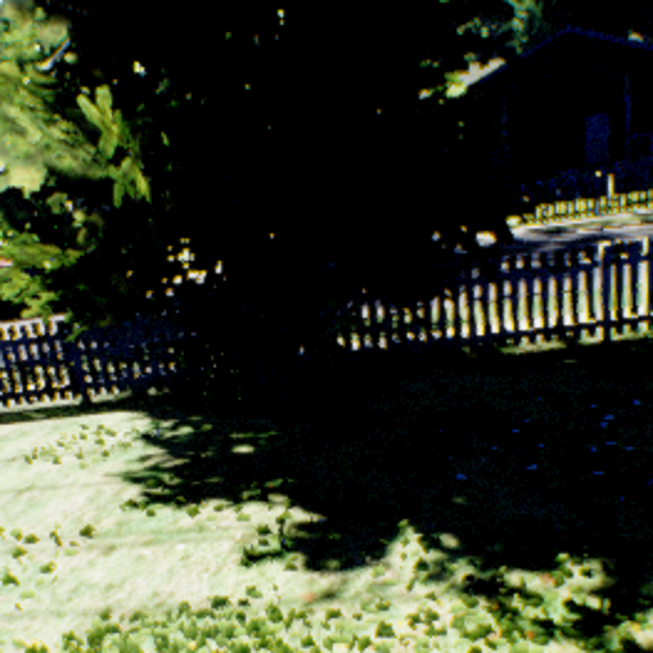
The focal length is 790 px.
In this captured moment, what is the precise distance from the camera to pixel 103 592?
5.75m

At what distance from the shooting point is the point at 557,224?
2587 cm

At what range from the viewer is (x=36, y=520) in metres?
7.36

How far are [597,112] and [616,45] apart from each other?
5.56 meters

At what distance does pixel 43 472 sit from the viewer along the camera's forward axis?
877 cm

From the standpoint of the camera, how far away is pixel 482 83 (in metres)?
37.0

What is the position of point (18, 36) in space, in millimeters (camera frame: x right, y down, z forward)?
(-3614, -3268, 9501)

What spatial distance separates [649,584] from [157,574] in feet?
11.5

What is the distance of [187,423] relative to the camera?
10.0m

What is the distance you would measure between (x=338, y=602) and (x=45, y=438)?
6270 millimetres

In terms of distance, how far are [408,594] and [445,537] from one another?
89 centimetres

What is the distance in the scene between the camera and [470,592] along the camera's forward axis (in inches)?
204

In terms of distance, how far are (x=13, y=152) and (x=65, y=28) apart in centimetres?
200

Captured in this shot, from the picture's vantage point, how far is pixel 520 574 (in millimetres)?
5394

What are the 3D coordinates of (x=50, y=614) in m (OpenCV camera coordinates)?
(-2.06, 2.16, 5.48)

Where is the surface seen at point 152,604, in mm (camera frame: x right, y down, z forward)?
(-1282, 2058, 5479)

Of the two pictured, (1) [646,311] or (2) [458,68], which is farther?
(1) [646,311]

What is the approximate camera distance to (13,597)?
19.1ft

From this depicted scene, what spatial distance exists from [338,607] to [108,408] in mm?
7005
